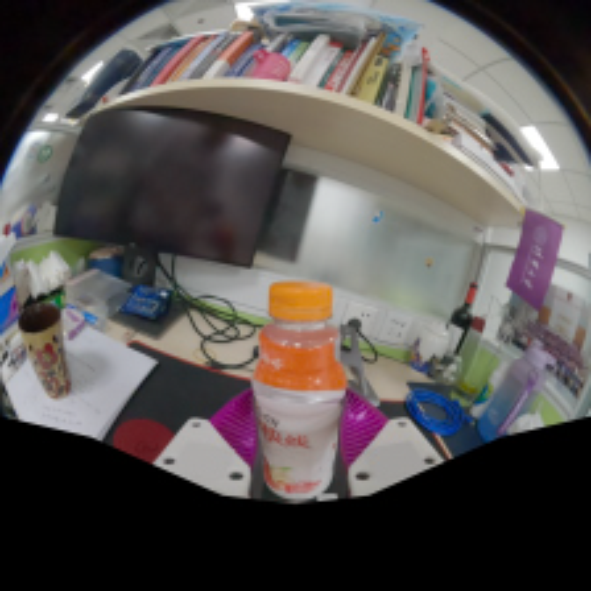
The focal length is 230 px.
Which object has the greater depth, the desk at pixel (159, 397) or the spot at (320, 317)?
desk at pixel (159, 397)
Say the depth of the orange-capped bottle at pixel (296, 397). (Unit: centimeters) No need to be exact. Digits only.
10
How far is the spot at (404, 333) from where the picture was taken? (Unit: centimeters) No need to be exact. Digits only.
60
how far away is the spot at (120, 254) from the camera in this shot
(Unit: centimeters) No need to be exact. Digits only.
47
Depth to the spot at (149, 222), please. (Unit: centimeters) No need to be exact. Digits only.
39
For the log: distance between the orange-capped bottle at pixel (296, 397) and the spot at (233, 296)? (Unit: centimeters) No need to be exact. Digits only.
49
